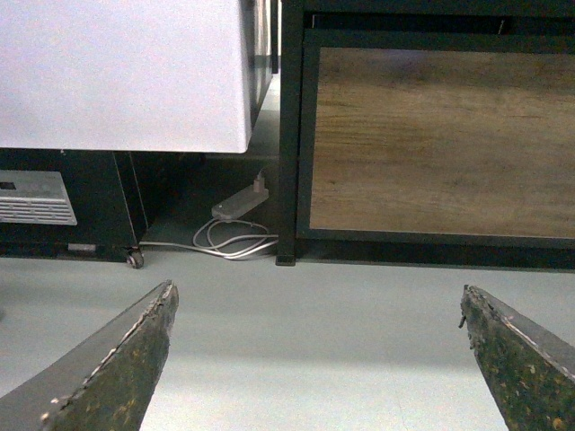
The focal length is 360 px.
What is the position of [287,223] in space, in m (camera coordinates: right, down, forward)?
(0.000, 0.009, 0.863)

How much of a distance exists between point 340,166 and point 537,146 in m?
0.413

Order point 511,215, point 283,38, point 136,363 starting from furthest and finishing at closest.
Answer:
1. point 511,215
2. point 283,38
3. point 136,363

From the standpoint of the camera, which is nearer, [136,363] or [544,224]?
[136,363]

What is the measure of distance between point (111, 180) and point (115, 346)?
0.844 meters

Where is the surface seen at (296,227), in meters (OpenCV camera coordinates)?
(0.025, 0.020, 0.878)

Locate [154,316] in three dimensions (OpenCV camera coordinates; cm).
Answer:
(-3.2, 2.3, 8.5)

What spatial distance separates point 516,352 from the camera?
0.256 ft

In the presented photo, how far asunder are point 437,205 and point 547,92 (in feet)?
0.985

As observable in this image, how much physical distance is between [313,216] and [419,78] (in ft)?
1.222

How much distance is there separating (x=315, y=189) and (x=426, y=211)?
0.270m

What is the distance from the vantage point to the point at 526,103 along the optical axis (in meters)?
0.700

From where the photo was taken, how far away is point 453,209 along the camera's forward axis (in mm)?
837

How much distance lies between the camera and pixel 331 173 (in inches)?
31.49

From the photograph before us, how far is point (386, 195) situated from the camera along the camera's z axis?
2.688 ft

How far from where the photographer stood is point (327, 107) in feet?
2.368

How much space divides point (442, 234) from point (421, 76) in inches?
15.40

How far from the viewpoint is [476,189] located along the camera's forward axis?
0.808 metres

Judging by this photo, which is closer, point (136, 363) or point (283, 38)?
point (136, 363)

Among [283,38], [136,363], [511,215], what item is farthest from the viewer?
[511,215]

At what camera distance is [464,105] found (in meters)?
0.706

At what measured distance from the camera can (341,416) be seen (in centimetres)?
62.9
